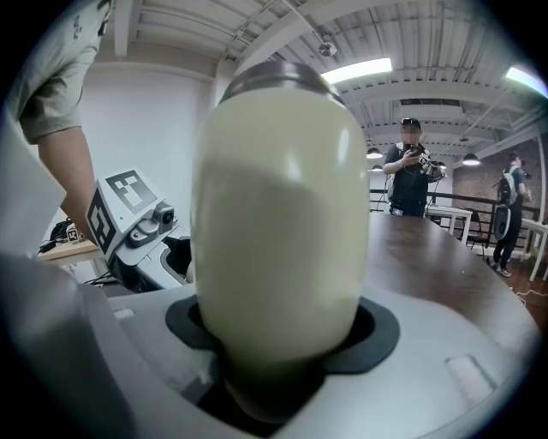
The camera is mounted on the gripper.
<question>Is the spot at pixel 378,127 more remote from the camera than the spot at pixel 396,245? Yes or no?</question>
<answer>Yes</answer>
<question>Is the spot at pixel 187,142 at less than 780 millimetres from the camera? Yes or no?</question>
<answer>No</answer>
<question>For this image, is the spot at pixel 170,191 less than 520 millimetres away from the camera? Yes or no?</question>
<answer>No</answer>
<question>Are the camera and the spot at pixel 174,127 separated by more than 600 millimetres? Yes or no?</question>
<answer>Yes</answer>
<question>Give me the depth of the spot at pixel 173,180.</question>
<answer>1173 millimetres from the camera.</answer>
